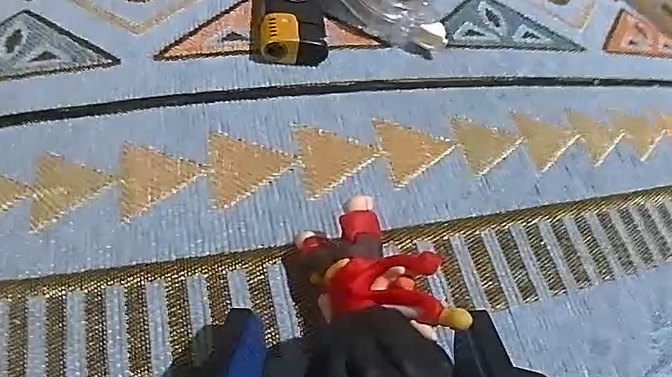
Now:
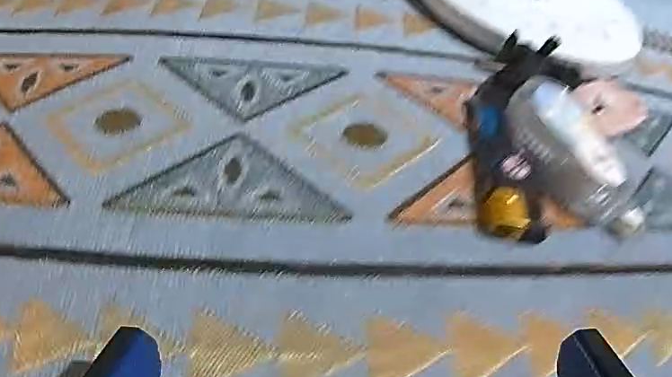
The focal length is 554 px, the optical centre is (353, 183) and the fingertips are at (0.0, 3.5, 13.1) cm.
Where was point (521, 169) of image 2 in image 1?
out of view
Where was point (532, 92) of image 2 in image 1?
out of view
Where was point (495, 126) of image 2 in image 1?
out of view
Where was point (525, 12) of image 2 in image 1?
out of view
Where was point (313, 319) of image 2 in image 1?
[68, 155]
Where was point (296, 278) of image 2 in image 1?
[59, 122]
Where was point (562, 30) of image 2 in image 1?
out of view
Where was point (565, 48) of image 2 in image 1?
out of view
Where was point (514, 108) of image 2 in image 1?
out of view
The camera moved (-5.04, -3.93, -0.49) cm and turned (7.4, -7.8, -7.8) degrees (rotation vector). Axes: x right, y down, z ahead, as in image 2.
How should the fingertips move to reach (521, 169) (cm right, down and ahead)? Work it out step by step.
Same point in image 1: out of view, so can't triangulate
Depth ≈ 21.0 cm
Right of the camera ≈ 6.6 cm
Down from the camera ≈ -0.6 cm
Offset = (right, down, depth) - fingertips = (6.6, -0.6, 21.0) - (0.0, 3.5, 13.1) = (6.6, -4.1, 7.9) cm
Between the fingers? no
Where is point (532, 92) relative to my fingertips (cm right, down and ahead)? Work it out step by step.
Same point in image 1: out of view, so can't triangulate
Depth ≈ 22.2 cm
Right of the camera ≈ 7.5 cm
Down from the camera ≈ -3.8 cm
Offset = (right, down, depth) - fingertips = (7.5, -3.8, 22.2) - (0.0, 3.5, 13.1) = (7.5, -7.3, 9.1) cm
Between the fingers? no
